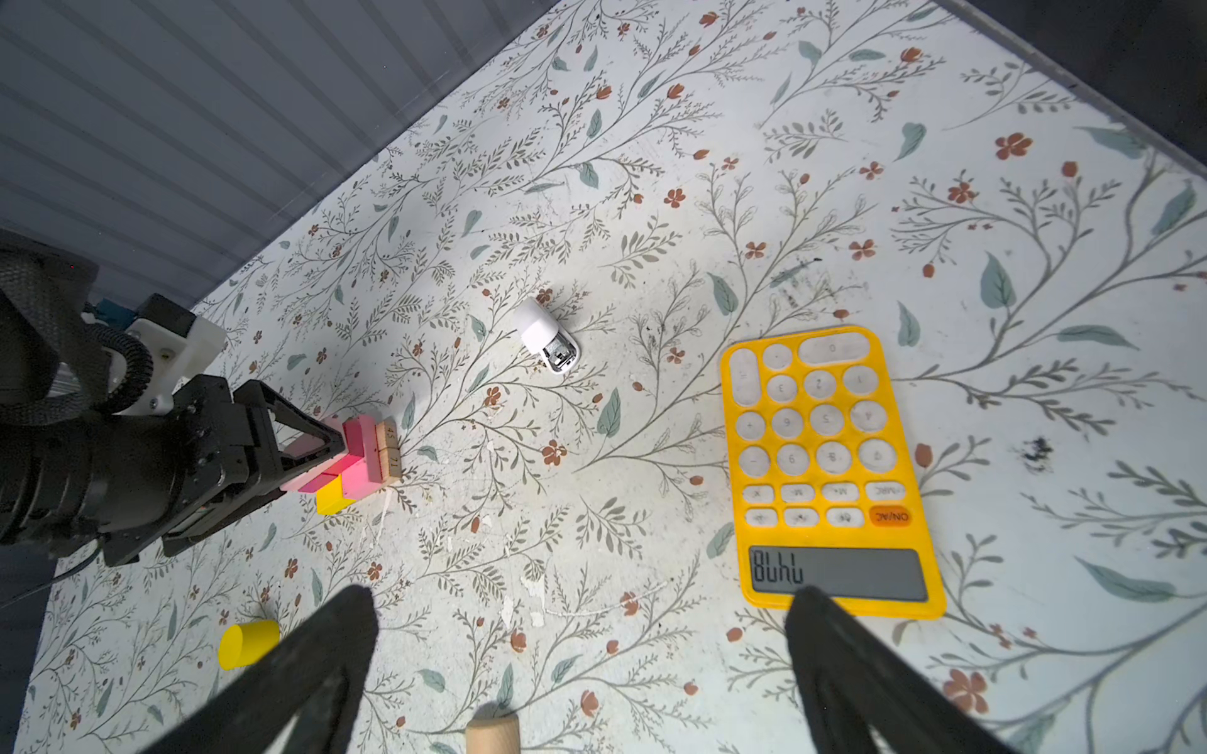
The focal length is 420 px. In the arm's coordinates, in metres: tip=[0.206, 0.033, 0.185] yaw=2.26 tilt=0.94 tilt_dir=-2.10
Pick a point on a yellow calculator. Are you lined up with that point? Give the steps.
Yellow calculator: at (827, 501)
Where the gripper would land, going straight down: (709, 576)
Offset right in the image ~ 0.066 m
Offset up in the image ~ 0.035 m
Image right, in the arm's axes = (cos(yaw), sin(yaw)) = (cos(2.26), sin(2.26)) = (-0.636, 0.772)
Image up, in the arm's axes = (-sin(yaw), cos(yaw)) = (-0.772, -0.636)
Move = offset right * image right + offset up * image up = 0.066 * (-0.636, 0.772) + 0.035 * (-0.772, -0.636) = (-0.069, 0.029) m
Goal = tip + move = (0.206, 0.033) + (-0.069, 0.029) = (0.137, 0.062) m
Length of the move = sqrt((-0.069)**2 + 0.029**2) = 0.075 m
Lined up (within 0.02 m)? 0.075 >= 0.02, so no
